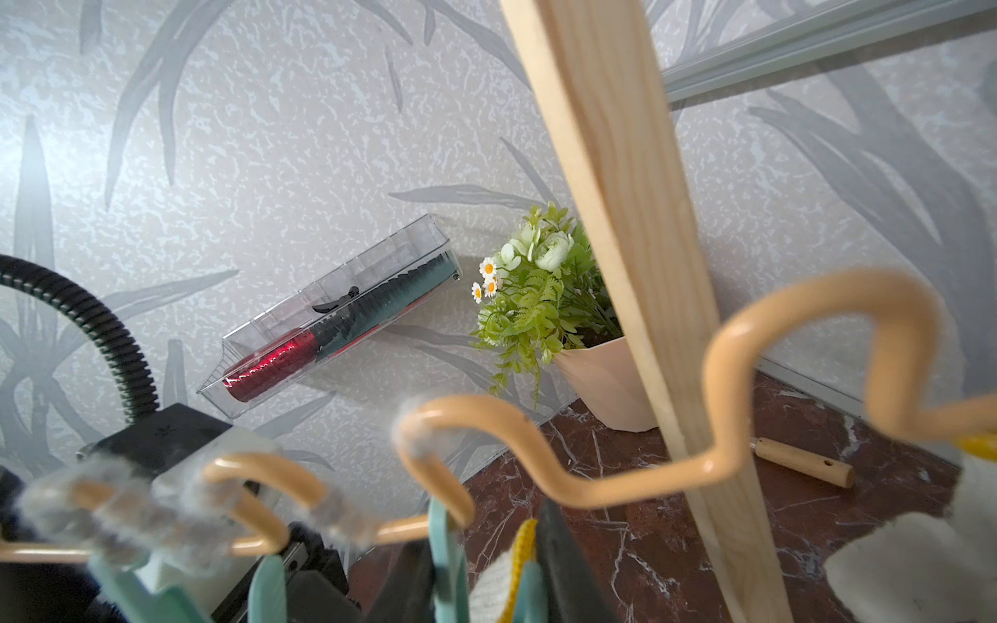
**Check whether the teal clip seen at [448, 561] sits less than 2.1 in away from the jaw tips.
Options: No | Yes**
Yes

